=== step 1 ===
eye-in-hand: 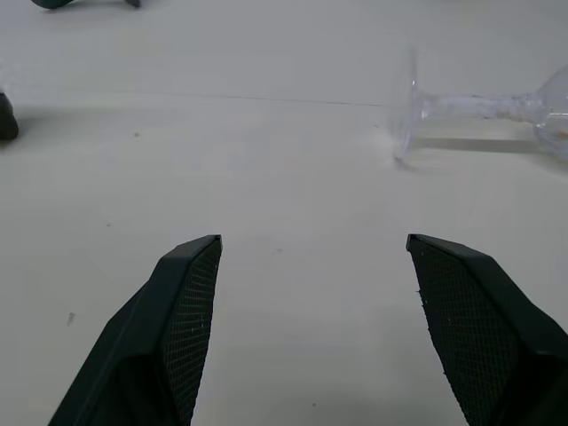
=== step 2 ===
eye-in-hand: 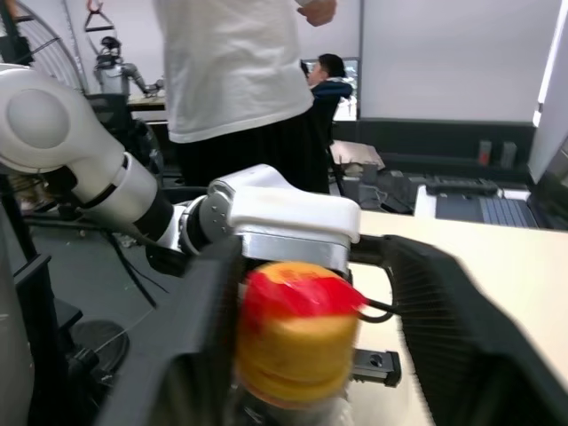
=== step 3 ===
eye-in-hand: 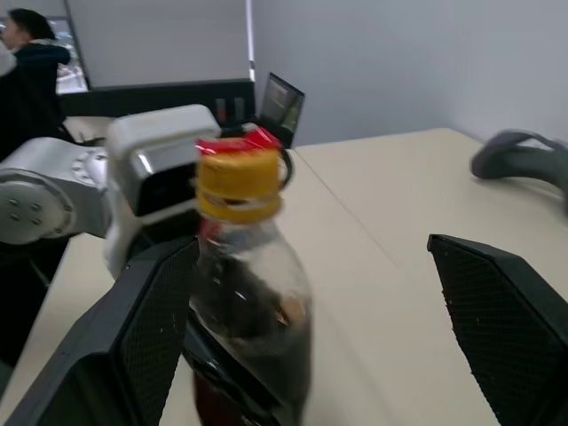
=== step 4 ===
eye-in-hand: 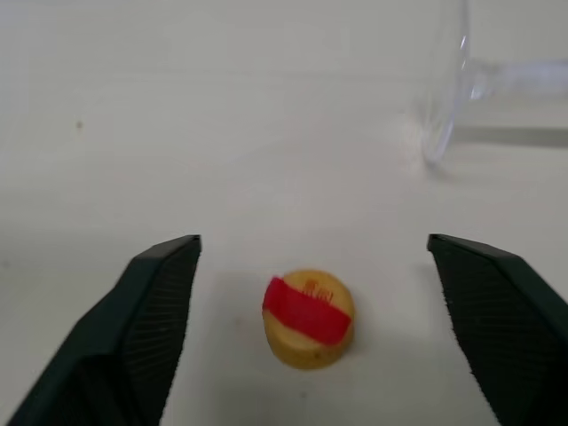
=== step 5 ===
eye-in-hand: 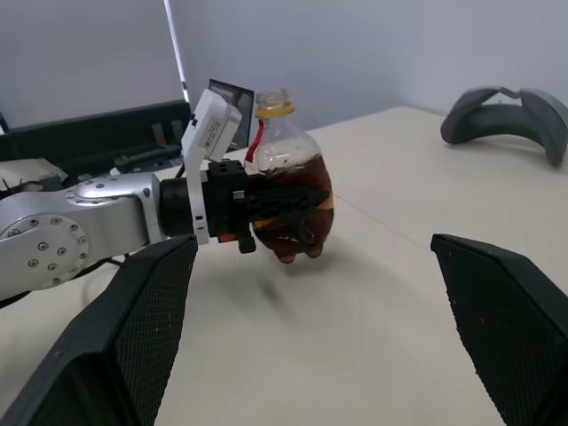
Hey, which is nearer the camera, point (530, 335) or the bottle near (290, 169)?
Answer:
Point (530, 335).
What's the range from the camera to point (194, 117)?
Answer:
25.3 cm.
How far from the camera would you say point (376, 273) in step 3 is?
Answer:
39.4 cm.
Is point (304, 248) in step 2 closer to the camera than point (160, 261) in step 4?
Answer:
No.
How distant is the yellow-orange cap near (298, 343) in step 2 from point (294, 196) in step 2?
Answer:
5.5 cm.
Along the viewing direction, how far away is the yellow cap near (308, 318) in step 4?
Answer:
10.6 cm.
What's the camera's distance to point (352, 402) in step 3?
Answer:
27.3 cm.
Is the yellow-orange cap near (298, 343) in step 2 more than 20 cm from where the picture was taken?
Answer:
No.
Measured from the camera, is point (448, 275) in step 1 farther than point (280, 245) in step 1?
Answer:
No.
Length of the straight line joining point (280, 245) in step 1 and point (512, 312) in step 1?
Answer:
12.2 cm.
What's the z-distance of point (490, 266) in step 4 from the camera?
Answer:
7.4 cm.
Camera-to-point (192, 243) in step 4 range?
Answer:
9.4 cm.
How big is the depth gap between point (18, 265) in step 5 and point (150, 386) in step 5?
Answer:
15.1 cm.
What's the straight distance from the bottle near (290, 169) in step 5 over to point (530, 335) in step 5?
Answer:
22.8 cm.
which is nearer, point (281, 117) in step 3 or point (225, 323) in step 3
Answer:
Point (225, 323) in step 3.
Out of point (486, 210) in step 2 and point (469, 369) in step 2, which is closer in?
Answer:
Point (469, 369) in step 2.
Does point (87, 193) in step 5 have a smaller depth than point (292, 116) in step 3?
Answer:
Yes.
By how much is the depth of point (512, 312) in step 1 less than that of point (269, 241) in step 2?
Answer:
5.0 cm.
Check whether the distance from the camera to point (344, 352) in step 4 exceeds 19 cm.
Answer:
No.
